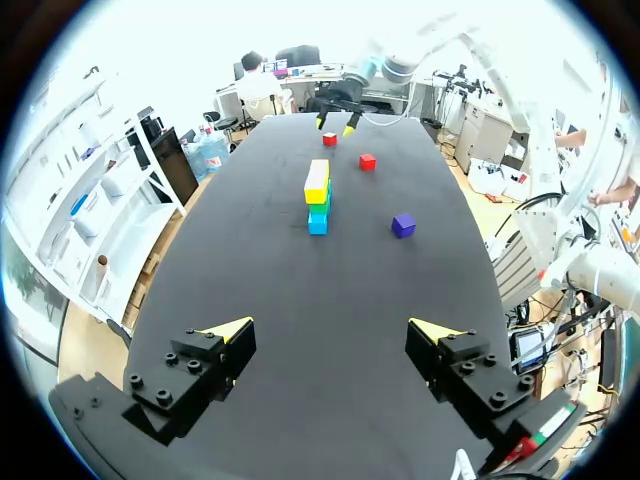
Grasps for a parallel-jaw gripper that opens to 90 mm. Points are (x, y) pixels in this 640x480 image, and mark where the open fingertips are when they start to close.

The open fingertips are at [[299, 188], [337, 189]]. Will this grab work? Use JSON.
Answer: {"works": true}

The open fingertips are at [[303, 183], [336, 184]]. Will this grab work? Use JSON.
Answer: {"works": true}

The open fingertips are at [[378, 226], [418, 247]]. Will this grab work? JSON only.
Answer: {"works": false, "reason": "slips"}

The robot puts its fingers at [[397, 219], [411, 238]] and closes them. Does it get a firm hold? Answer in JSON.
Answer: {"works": true}

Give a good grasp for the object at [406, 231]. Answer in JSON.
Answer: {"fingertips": [[382, 220], [422, 238]]}

